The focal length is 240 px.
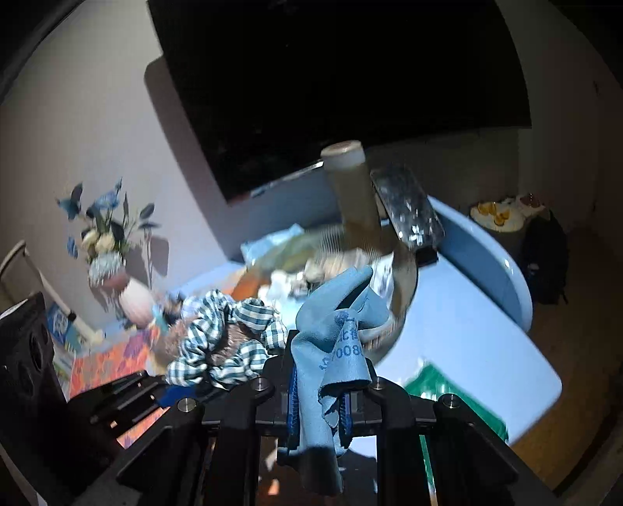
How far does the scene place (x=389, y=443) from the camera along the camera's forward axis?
5.3 cm

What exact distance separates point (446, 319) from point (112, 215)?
0.699 meters

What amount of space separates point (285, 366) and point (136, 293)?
0.541m

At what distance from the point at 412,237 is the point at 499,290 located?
0.157m

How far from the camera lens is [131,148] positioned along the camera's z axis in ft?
1.208

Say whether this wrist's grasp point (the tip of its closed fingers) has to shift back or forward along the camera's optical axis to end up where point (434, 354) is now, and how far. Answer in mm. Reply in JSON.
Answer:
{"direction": "forward", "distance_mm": 129}

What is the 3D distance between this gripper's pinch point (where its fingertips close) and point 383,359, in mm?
185

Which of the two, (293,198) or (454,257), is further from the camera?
(293,198)

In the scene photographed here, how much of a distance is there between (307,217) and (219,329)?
51.0 centimetres

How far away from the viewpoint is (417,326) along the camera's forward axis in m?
0.297

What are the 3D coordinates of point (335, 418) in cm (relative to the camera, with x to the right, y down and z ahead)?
(0.8, 5.7, 8.3)

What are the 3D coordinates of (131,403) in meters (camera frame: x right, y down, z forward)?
(-0.114, 0.079, 0.101)

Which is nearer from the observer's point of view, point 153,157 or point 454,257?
point 454,257

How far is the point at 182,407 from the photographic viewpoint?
6.2cm

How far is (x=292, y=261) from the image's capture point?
445 millimetres

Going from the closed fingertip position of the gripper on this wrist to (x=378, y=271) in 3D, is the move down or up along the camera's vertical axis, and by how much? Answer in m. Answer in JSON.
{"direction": "up", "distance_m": 0.043}

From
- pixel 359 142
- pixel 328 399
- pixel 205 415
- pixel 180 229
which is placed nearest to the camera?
pixel 205 415

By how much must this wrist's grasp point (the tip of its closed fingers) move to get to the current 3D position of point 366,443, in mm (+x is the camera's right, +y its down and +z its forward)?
(53, 141, 75)

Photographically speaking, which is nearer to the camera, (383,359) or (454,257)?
(383,359)

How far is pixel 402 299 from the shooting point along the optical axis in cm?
26.8

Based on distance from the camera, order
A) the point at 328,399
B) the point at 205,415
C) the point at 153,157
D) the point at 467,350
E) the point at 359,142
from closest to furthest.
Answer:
the point at 205,415 → the point at 328,399 → the point at 467,350 → the point at 359,142 → the point at 153,157

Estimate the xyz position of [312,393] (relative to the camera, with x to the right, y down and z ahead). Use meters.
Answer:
(-0.001, 0.048, 0.090)

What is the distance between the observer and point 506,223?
597 millimetres

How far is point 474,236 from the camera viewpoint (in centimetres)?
28.2

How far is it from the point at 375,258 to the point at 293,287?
0.468 ft

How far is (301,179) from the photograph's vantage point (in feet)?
1.745

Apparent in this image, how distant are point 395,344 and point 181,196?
0.532 m
